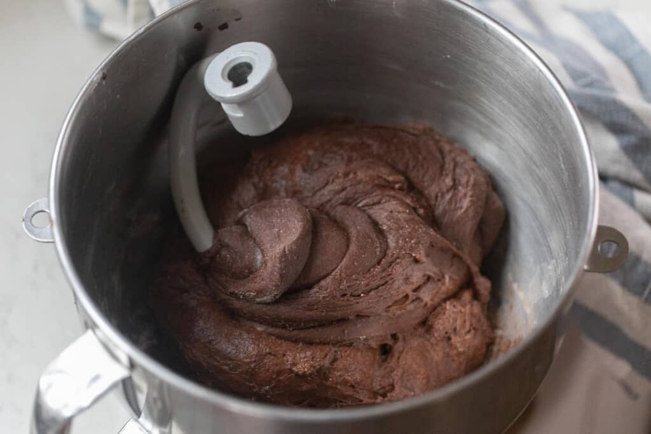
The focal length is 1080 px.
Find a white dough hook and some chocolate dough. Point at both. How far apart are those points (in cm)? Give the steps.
White dough hook: pixel (243, 110), depth ≈ 48.7 cm
Chocolate dough: pixel (336, 269), depth ≈ 50.2 cm
Offset across the image ≈ 8.4 cm
Depth offset = 50.2 - 48.7 = 1.5 cm
Total distance = √(offset across the image² + depth offset²) = √(8.4² + 1.5²) = 8.5 cm
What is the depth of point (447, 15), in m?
0.493
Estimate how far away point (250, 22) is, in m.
0.508
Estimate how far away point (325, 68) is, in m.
0.542
